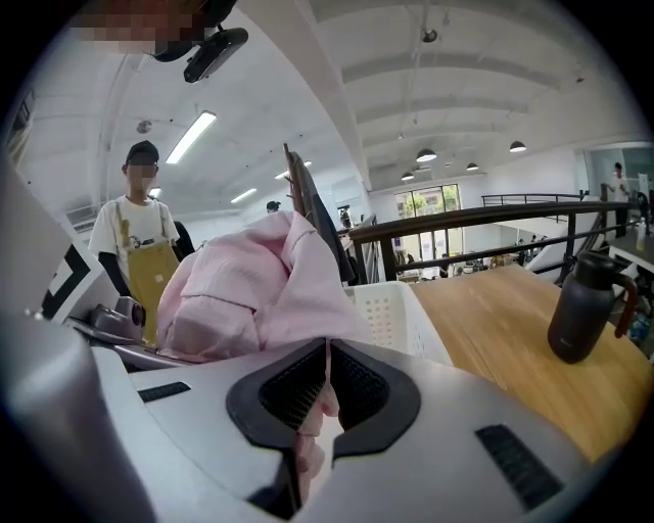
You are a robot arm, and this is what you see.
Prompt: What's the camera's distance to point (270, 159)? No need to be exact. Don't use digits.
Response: four hundred five centimetres

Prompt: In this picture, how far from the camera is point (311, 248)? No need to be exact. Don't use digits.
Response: thirteen centimetres

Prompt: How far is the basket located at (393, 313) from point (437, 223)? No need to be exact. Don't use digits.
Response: sixty-two centimetres

